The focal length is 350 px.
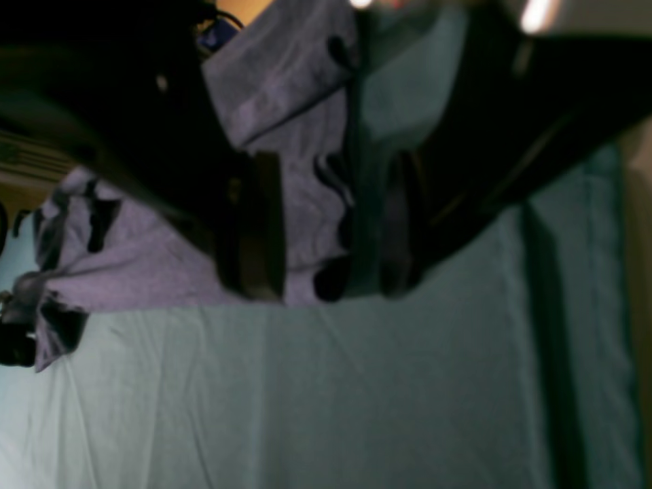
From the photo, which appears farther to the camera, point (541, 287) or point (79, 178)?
point (79, 178)

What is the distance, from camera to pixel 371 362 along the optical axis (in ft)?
0.551

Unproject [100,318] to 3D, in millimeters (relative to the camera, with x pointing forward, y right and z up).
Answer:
(389, -241, -80)

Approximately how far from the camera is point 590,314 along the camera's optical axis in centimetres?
11.9

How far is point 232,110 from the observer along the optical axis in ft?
0.880

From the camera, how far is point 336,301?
0.186 m

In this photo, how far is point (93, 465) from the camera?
0.331m

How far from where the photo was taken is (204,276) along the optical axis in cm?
26.8

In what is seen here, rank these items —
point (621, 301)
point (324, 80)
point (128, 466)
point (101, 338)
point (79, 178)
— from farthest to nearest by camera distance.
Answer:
point (79, 178), point (101, 338), point (128, 466), point (324, 80), point (621, 301)

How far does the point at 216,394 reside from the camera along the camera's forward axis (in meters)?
0.240

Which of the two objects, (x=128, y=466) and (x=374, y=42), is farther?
(x=128, y=466)

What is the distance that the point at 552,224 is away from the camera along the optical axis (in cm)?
13.1

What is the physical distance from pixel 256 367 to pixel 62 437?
0.318 metres

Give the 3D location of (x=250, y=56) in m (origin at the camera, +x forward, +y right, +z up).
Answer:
(0.261, -0.056, 0.138)

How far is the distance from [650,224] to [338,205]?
0.398 feet

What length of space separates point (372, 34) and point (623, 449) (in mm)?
217

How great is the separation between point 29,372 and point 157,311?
36.0 centimetres

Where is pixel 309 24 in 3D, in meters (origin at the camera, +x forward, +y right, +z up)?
(0.227, -0.011, 0.139)

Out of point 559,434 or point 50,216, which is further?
point 50,216

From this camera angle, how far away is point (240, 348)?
234mm

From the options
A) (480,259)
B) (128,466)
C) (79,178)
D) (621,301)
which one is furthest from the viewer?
(79,178)

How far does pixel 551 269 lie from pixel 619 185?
34 mm

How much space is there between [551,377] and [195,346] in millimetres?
230
